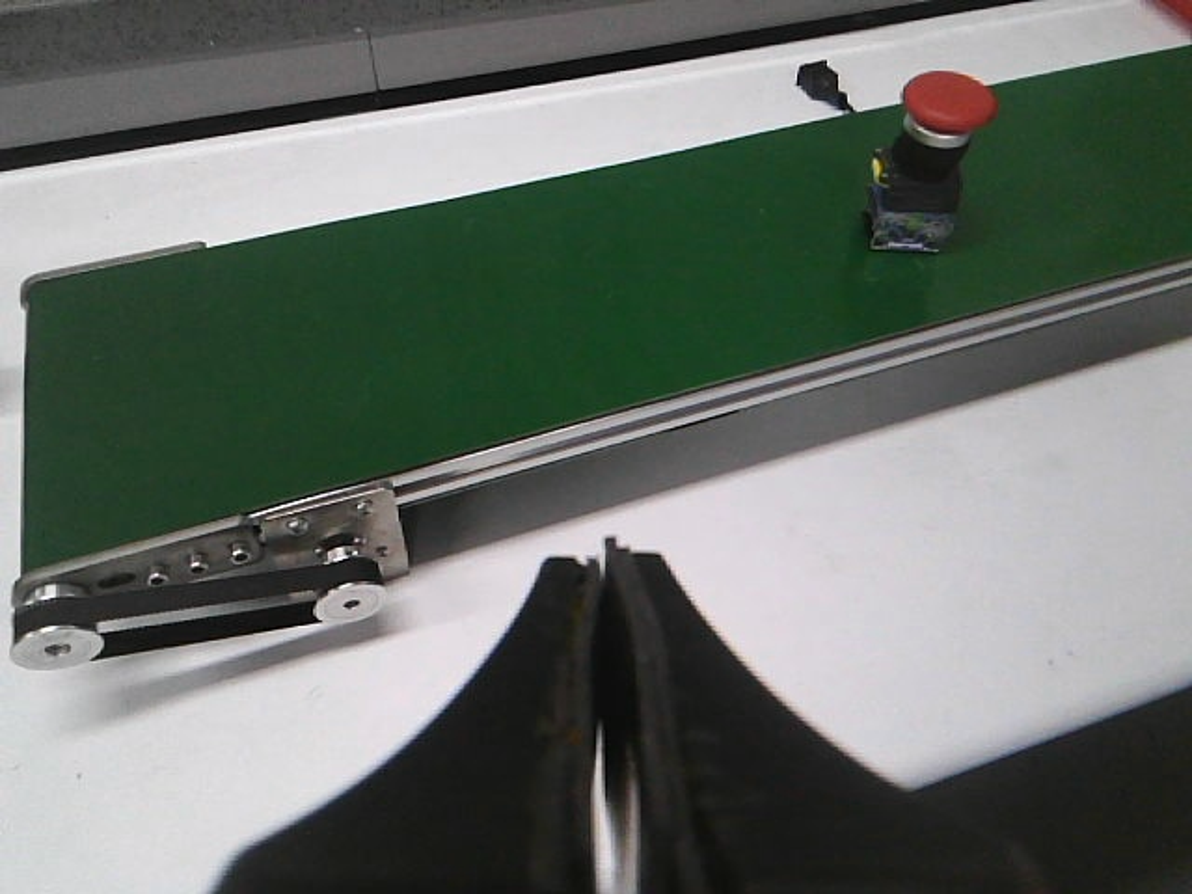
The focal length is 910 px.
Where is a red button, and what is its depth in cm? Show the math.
Location: (945, 101)
Edge pixels: (904, 102), (997, 102)
Apparent size = 997 − 904 = 93 px
Physical size ≈ 3.7 cm
Distance from the camera = focal length × physical size ÷ apparent size = 910 × 3.7 ÷ 93 = 36.2 cm
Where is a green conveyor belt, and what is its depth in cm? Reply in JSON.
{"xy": [213, 382], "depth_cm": 37.2}
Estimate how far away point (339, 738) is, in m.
0.354
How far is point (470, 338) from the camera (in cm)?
39.1
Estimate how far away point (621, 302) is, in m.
0.405
